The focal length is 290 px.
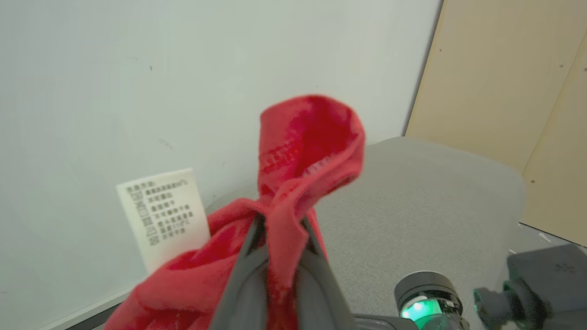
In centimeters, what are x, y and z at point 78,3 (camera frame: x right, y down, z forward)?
(-35.8, -27.1, 46.7)

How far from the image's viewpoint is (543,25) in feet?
3.62

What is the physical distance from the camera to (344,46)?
1078mm

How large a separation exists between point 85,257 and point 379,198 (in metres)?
0.70

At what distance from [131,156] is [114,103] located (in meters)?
0.12

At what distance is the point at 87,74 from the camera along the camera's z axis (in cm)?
50.7

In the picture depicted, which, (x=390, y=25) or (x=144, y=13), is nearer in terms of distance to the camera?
(x=144, y=13)

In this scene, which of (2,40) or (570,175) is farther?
(570,175)

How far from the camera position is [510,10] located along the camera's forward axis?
3.794 ft

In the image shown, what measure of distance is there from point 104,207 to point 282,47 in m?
0.62

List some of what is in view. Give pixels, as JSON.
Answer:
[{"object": "white label tag", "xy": [163, 216]}, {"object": "clothing", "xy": [302, 139]}]

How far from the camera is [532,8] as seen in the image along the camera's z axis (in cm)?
110.8

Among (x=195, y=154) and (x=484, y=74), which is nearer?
(x=195, y=154)

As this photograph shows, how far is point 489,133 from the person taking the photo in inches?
51.03

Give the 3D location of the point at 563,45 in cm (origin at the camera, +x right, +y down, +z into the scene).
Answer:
(96.4, -42.6, 108.8)

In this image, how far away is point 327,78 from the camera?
106.5 centimetres

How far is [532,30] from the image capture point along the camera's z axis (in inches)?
44.73

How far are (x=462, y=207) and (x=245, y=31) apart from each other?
2.310ft
